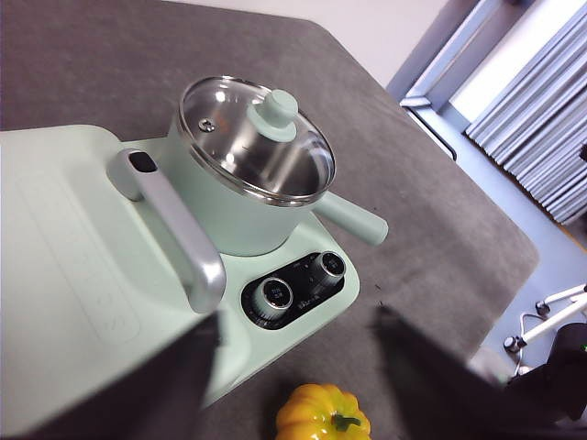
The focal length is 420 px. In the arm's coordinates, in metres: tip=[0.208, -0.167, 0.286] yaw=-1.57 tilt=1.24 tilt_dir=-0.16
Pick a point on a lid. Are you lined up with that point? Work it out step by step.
Lid: pixel (248, 132)
Where the gripper would land if lowered straight down: below the image
Error right in the image ~ -0.009 m
Error up in the image ~ 0.248 m
Image right, in the arm's axes = (cos(yaw), sin(yaw)) = (cos(-1.57), sin(-1.57)) = (0.001, -1.000)
Image up, in the arm's axes = (-sin(yaw), cos(yaw)) = (1.000, 0.001)
Move = error right * image right + error up * image up = -0.009 * (0.001, -1.000) + 0.248 * (1.000, 0.001) = (0.248, 0.009) m
Goal = tip + move = (0.208, -0.167) + (0.248, 0.009) = (0.456, -0.158) m
Distance to move = sqrt(0.248**2 + 0.009**2) = 0.248 m
Lined up (within 0.02 m)? 0.248 >= 0.02, so no
